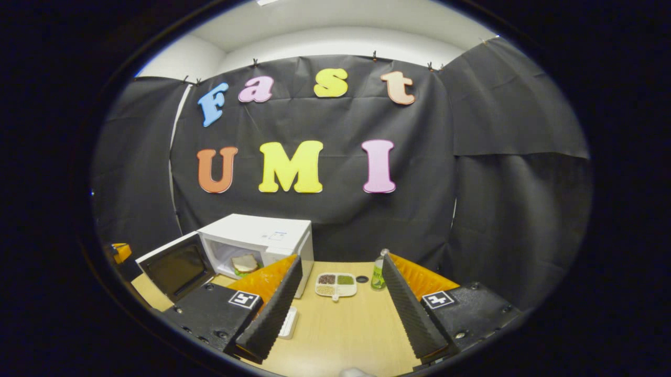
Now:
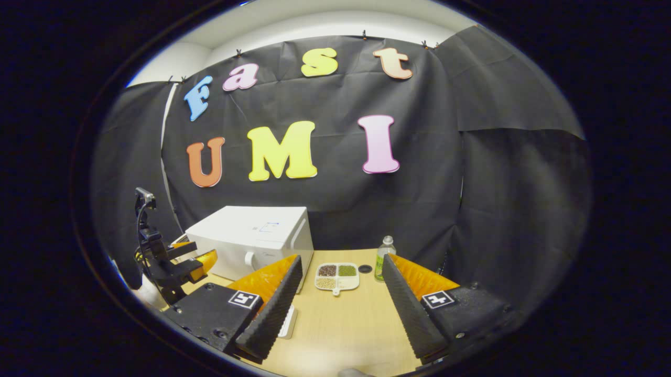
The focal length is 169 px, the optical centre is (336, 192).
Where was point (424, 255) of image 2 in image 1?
hidden
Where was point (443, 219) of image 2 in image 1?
[436, 236]
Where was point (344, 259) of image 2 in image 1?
[343, 270]
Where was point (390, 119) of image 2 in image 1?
[390, 144]
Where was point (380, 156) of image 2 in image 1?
[379, 178]
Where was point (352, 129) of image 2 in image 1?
[356, 151]
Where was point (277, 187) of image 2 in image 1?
[284, 199]
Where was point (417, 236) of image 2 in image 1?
[411, 251]
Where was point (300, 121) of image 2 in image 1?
[310, 140]
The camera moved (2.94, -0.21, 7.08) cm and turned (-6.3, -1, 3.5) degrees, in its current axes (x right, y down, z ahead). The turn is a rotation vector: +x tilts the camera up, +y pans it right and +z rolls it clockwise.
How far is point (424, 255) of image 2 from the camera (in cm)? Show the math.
Same point in image 1: hidden, so can't triangulate
Depth by eye ≈ 83.3 cm
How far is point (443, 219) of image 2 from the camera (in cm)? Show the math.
Same point in image 1: (436, 236)
Lens distortion: too large to triangulate
Depth by eye ≈ 75.3 cm
